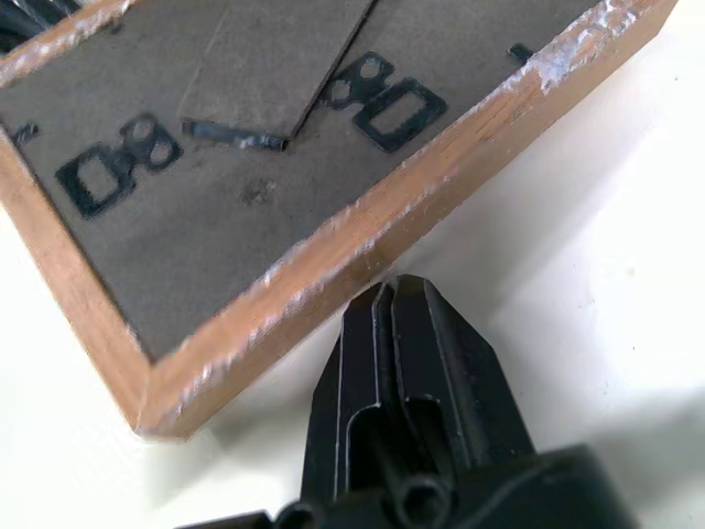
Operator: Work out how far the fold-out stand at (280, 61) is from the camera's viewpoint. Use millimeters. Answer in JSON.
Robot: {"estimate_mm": 113}
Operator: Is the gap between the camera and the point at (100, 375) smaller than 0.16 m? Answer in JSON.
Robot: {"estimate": true}
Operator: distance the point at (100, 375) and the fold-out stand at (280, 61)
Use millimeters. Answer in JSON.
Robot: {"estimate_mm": 87}
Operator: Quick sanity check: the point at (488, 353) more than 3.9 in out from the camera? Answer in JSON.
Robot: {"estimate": false}
